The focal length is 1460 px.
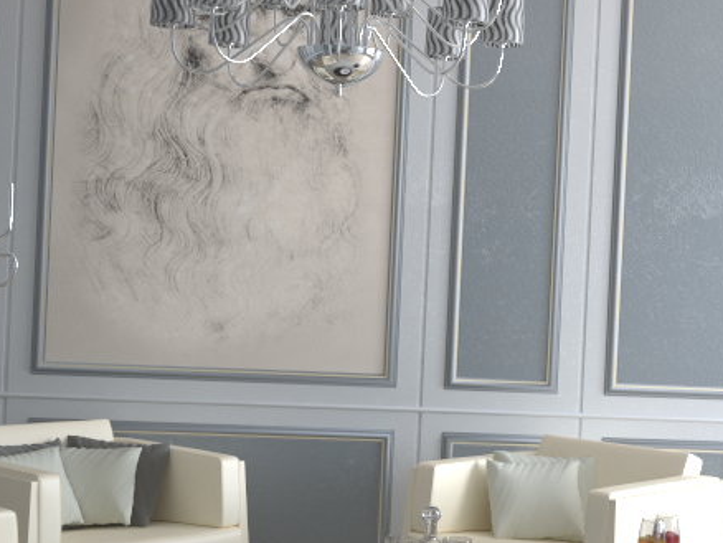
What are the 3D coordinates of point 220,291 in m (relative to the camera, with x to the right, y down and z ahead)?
(-0.50, 0.07, 5.28)

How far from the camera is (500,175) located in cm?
530

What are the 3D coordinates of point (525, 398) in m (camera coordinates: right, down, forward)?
(0.60, 0.46, 5.31)

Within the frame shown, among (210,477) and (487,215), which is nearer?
(210,477)

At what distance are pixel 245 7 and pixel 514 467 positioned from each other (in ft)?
5.60

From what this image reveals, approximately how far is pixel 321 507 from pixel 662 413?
129 cm

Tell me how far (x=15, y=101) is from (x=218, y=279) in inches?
37.3

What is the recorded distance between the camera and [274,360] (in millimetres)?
5282

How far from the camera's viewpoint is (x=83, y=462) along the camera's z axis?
15.4 feet

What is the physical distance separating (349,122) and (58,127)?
103cm

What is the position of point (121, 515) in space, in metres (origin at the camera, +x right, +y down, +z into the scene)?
(-0.74, 0.76, 4.61)

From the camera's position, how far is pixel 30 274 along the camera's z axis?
526 centimetres

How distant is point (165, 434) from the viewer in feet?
17.3

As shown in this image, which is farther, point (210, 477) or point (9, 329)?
point (9, 329)

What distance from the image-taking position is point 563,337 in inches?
209

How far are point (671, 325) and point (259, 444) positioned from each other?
5.11ft

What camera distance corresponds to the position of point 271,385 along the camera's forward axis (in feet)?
17.3

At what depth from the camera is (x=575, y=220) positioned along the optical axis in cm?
530

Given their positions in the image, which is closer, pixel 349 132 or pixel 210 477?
pixel 210 477

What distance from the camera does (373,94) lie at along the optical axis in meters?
5.28

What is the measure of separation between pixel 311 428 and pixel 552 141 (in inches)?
53.5
